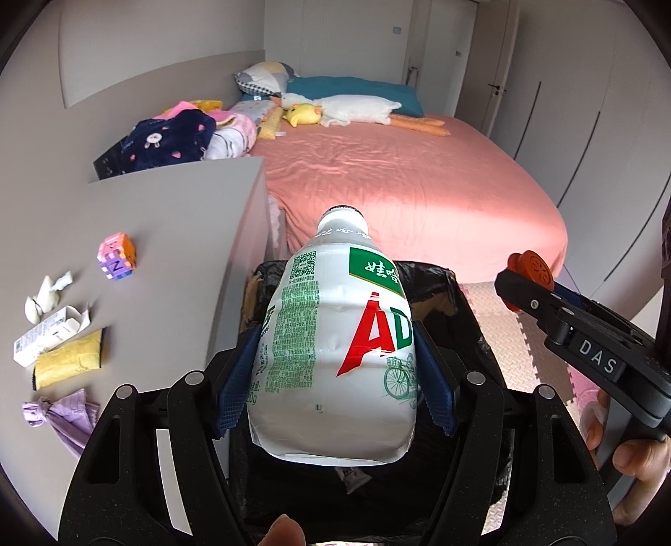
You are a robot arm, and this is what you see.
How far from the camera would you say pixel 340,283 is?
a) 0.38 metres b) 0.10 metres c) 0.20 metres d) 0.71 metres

b) 0.10 metres

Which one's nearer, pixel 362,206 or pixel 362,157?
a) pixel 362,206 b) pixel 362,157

a) pixel 362,206

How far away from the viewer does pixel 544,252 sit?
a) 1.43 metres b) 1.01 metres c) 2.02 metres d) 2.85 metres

b) 1.01 metres

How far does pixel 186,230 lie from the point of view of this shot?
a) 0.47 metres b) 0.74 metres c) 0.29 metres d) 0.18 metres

c) 0.29 metres

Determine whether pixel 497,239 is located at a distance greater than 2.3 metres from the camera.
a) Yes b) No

b) No

